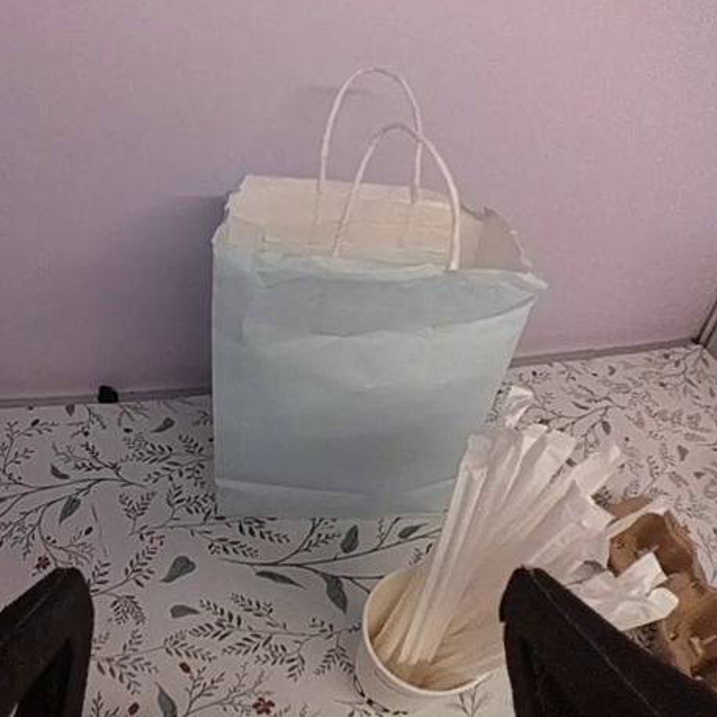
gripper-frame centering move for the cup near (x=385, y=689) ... right by 5.2 cm; down by 21.5 cm
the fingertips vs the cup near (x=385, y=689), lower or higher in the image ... higher
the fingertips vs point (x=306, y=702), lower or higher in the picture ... higher
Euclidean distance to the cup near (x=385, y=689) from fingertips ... 23.7 cm
